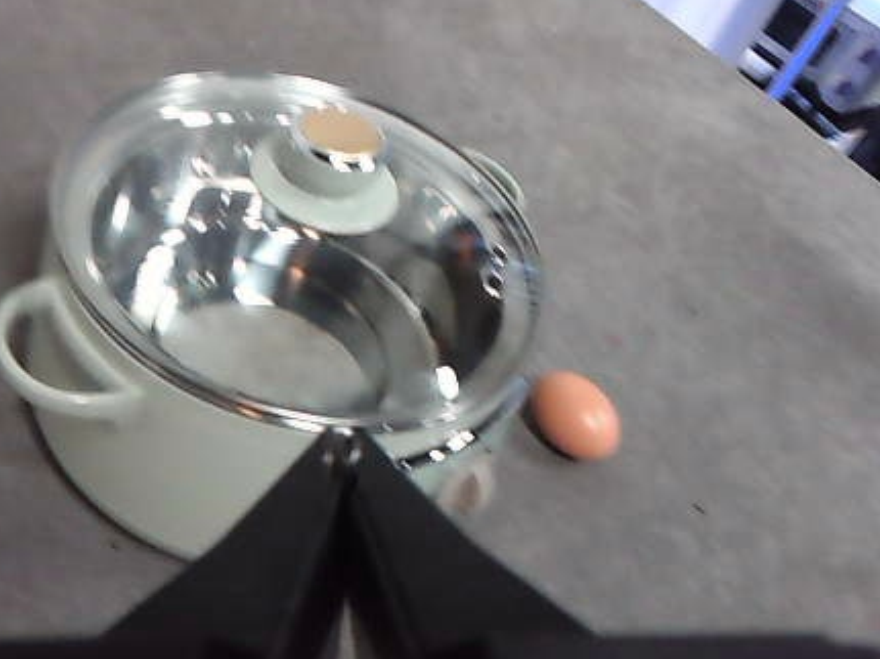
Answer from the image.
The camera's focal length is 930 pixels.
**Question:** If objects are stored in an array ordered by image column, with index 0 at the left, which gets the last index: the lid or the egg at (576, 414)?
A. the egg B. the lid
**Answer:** A

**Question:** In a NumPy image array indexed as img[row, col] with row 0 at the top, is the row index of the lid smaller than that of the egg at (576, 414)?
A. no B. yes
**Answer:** B

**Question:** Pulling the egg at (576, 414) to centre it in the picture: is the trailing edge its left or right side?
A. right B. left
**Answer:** A

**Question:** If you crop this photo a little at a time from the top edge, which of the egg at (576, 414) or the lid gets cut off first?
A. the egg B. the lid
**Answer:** B

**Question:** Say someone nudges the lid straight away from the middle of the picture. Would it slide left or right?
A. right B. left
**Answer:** B

